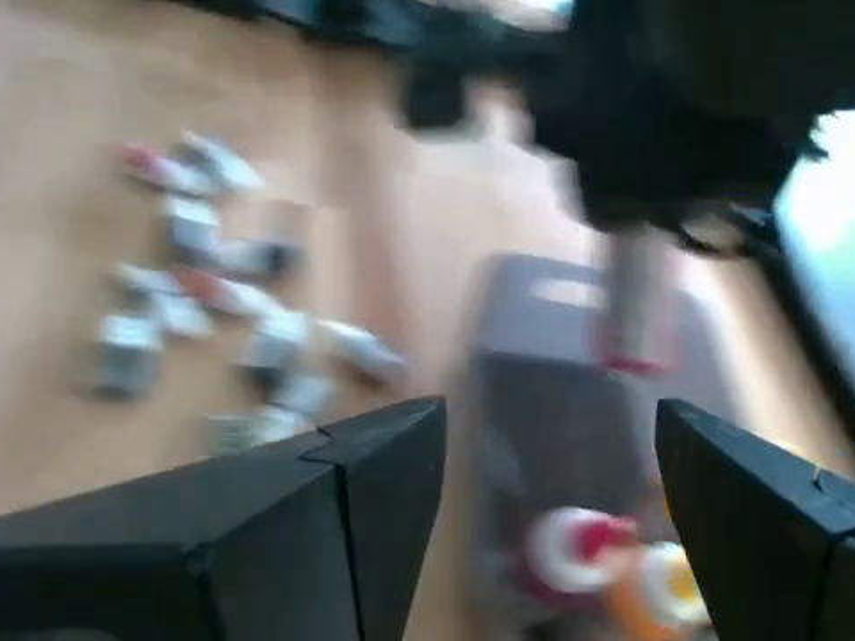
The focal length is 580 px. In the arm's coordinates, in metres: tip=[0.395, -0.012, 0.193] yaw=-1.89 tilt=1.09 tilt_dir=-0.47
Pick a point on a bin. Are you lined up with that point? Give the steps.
Bin: at (547, 374)
Spot straight below the gripper: below the image
Offset right in the image ≈ 0.074 m
Offset up in the image ≈ 0.158 m
Image right, in the arm's axes = (cos(yaw), sin(yaw)) = (cos(-1.89), sin(-1.89)) = (-0.314, -0.949)
Image up, in the arm's axes = (-sin(yaw), cos(yaw)) = (0.949, -0.314)
Move = offset right × image right + offset up × image up = 0.074 × (-0.314, -0.949) + 0.158 × (0.949, -0.314) = (0.127, -0.120) m
Goal = tip + move = (0.395, -0.012) + (0.127, -0.120) = (0.522, -0.132) m
Length of the move = √(0.127² + (-0.120)²) = 0.175 m
Lined up (within 0.02 m)? 0.175 ≥ 0.02, so no
